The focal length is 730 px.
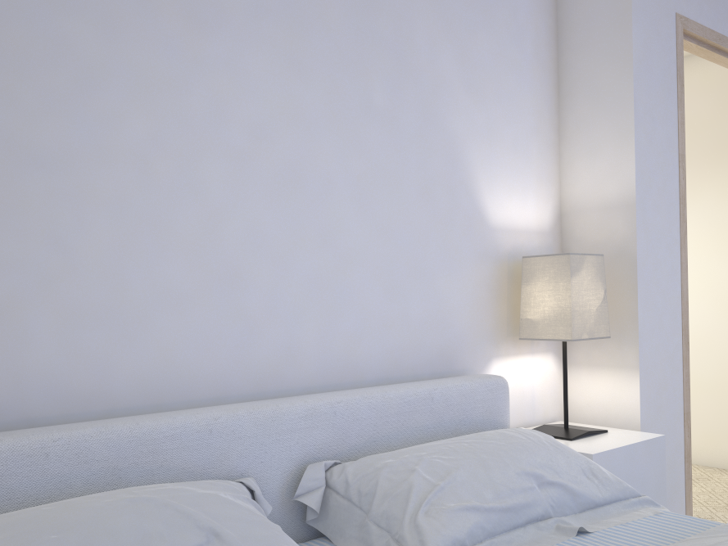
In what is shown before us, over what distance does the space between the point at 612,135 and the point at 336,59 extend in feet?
3.39

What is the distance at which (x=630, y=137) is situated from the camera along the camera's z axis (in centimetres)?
243

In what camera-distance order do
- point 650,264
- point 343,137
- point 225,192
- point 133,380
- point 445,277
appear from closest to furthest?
1. point 133,380
2. point 225,192
3. point 343,137
4. point 445,277
5. point 650,264

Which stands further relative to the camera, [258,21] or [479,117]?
[479,117]

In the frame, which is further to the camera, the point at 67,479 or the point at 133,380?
the point at 133,380

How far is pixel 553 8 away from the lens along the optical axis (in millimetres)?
2658

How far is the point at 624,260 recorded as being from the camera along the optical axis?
2.43m

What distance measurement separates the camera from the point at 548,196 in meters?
2.59

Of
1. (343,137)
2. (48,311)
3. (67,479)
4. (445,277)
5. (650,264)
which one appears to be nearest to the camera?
(67,479)

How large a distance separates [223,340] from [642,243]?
146cm

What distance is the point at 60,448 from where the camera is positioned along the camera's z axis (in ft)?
4.46

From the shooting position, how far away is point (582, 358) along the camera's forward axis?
2557mm

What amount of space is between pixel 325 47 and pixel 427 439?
110 centimetres

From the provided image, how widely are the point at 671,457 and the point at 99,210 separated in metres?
2.04

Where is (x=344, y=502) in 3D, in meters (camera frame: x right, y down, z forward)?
(-0.05, 0.52, 1.64)

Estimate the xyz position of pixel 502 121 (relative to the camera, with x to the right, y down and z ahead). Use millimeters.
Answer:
(466, -509, 2454)

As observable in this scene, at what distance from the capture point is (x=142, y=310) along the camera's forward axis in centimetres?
165

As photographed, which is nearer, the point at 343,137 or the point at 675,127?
the point at 343,137

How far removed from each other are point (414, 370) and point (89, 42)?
1213 millimetres

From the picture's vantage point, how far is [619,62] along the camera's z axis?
2.46 metres

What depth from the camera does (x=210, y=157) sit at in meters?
1.77

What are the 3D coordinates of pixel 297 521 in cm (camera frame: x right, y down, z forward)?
(-16, 58, 167)

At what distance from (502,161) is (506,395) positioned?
2.62 ft
